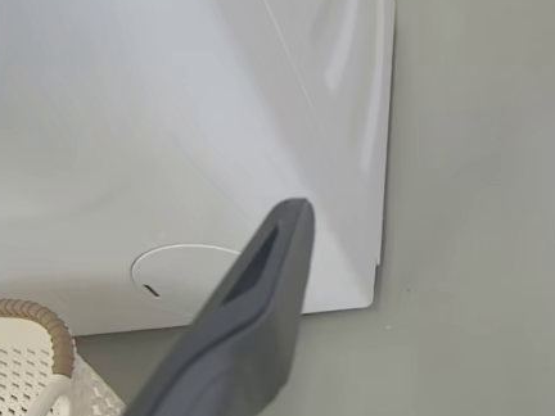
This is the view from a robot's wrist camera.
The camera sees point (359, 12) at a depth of 19.6 inches.
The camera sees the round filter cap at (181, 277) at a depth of 17.9 inches.
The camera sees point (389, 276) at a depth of 19.2 inches.
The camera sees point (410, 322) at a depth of 18.1 inches.
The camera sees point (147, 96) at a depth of 12.4 inches.
